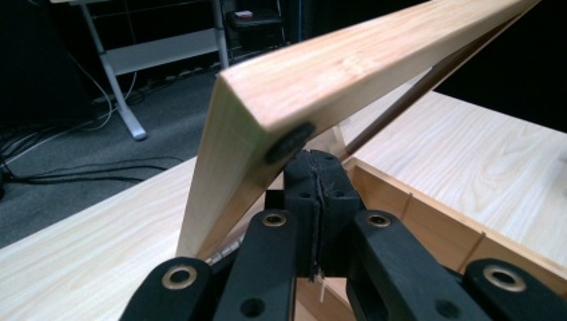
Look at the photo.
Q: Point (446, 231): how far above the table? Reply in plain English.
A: Point (446, 231) is 5.4 centimeters above the table.
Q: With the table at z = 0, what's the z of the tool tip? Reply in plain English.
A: The tool tip's height over the table is 21.1 centimeters.
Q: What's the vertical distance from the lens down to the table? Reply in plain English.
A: The camera is 28.7 centimeters above the table.
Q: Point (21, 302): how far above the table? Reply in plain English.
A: Point (21, 302) is 0.0 centimeters above the table.
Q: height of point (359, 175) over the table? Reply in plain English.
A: Relative to the table, the height of point (359, 175) is 7.2 centimeters.
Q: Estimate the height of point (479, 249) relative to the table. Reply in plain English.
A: Relative to the table, the height of point (479, 249) is 5.4 centimeters.
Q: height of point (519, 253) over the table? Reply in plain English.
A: Relative to the table, the height of point (519, 253) is 7.1 centimeters.
